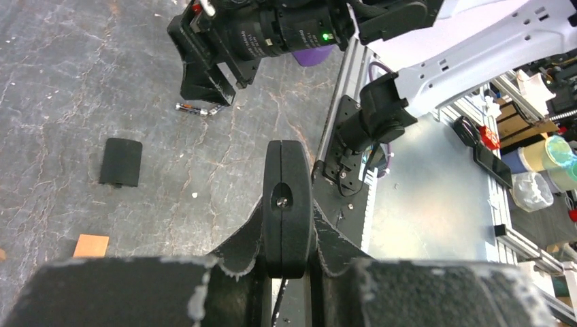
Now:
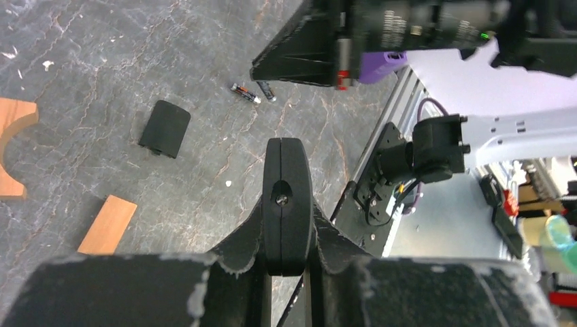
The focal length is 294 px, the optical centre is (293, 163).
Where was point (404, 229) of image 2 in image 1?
[382, 191]
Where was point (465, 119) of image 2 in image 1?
[397, 74]
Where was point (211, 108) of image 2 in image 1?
[161, 132]
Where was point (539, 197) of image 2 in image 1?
[530, 123]
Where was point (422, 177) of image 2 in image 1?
[379, 139]
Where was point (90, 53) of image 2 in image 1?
[31, 114]
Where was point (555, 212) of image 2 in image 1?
[551, 133]
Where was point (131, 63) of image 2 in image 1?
[73, 112]
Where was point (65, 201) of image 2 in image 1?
[43, 251]
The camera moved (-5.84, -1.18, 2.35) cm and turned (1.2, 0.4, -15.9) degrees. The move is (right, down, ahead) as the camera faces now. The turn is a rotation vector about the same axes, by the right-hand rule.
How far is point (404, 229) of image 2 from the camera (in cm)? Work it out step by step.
In image 1: (382, 191)
Lens distortion: small
Without the rotation = (382, 191) rotated by (-1.2, -0.4, 15.9) degrees = (368, 220)
Shift in x = 368 - 404 = -36 px
Pixels from centre = 368 - 293 = 75 px
Depth = (focal length * move right - pixels from centre * move ahead) / shift = (294 * (-5.84) - 75 * 2.35) / (-36) = (-1716.96 - 176.25) / (-36) = -1893.21 / (-36) = 52.6 cm
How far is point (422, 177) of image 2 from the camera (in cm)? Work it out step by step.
In image 1: (379, 139)
Lens distortion: small
Without the rotation = (379, 139) rotated by (-1.2, -0.4, 15.9) degrees = (379, 169)
Shift in x = 379 - 422 = -43 px
Pixels from centre = 379 - 293 = 86 px
Depth = (focal length * move right - pixels from centre * move ahead) / shift = (294 * (-5.84) - 86 * 2.35) / (-43) = (-1716.96 - 202.1) / (-43) = -1919.06 / (-43) = 44.6 cm
